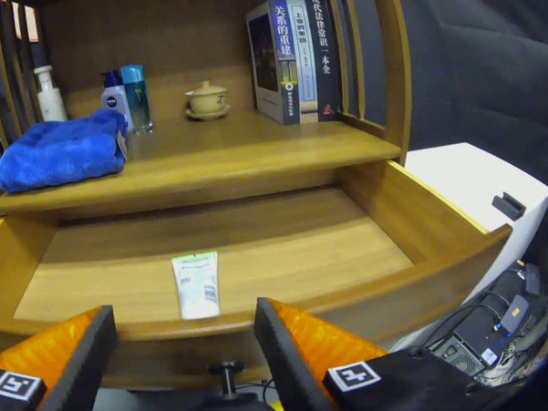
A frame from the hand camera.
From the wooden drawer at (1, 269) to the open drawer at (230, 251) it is 288 millimeters.
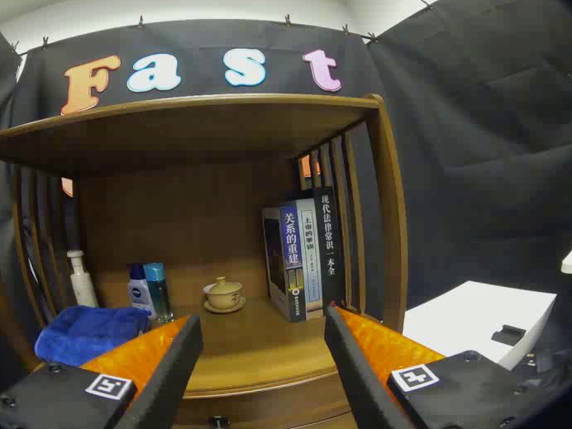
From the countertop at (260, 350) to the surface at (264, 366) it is 50 millimeters.
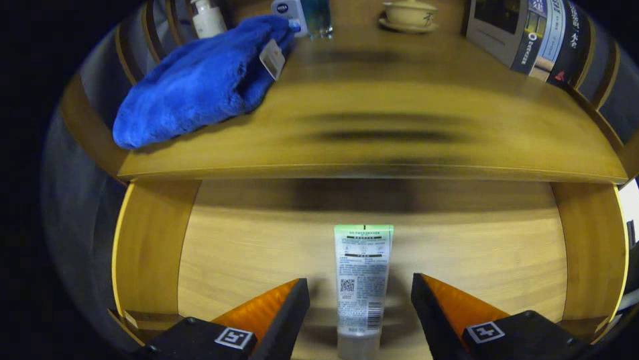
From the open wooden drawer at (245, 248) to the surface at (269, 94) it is 175 millimeters.
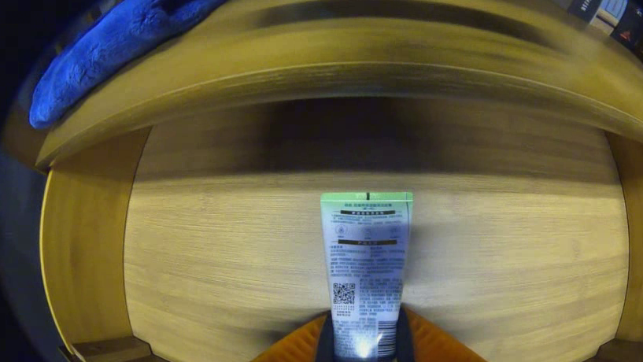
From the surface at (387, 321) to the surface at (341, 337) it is 24 millimeters.
